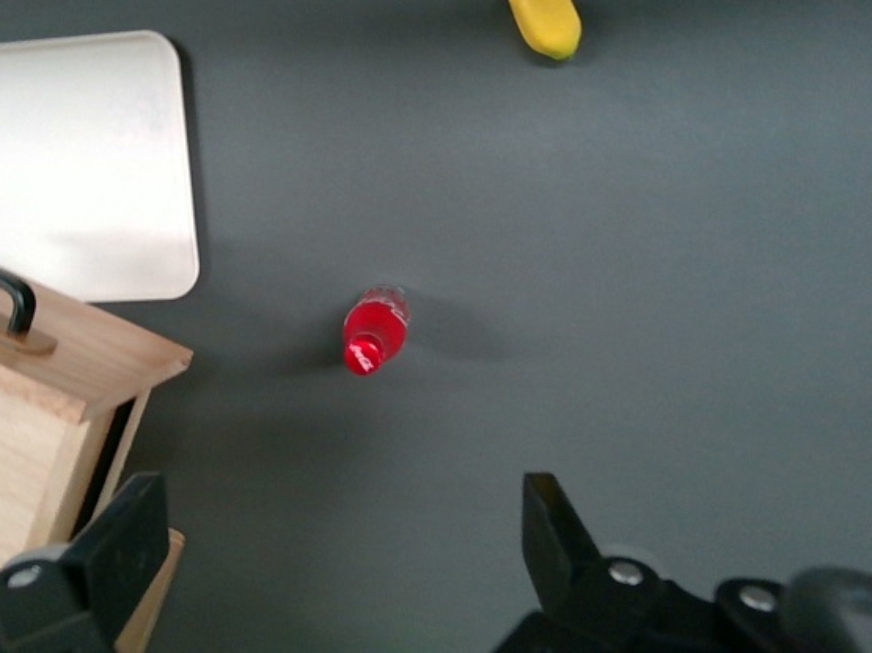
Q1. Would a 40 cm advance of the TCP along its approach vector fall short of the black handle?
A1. No.

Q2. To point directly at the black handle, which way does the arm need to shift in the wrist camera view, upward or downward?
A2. It has to go up to point at the black handle.

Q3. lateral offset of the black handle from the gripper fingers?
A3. That's 21.3 cm to the left.

